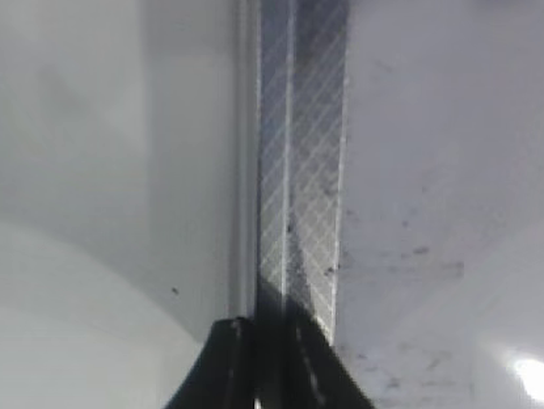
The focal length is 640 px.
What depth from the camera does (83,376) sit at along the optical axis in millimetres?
124

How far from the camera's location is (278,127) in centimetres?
11.1

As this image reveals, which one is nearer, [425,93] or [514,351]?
[425,93]

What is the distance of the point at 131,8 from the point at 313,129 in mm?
36

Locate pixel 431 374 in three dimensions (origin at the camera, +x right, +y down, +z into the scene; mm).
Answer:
(33, 35, 135)

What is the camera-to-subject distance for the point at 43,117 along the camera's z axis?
106 mm

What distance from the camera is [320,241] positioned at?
120 mm

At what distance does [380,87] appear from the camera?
4.43 inches

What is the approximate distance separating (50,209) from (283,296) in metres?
0.045

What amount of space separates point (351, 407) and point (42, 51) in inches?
2.82

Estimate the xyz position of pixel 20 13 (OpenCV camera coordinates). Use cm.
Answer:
(-3.9, -3.0, 10.0)

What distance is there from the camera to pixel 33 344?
119mm

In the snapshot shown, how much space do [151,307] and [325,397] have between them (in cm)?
4.5

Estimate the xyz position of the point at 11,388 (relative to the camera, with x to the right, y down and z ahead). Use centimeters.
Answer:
(-4.9, 3.5, 12.1)

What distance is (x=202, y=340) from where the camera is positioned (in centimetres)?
12.8

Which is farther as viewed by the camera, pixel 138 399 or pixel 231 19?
pixel 138 399

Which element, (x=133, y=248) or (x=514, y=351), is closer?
(x=133, y=248)

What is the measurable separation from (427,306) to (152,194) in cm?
5.9

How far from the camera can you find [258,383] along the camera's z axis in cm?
12.6

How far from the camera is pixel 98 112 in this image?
108 mm
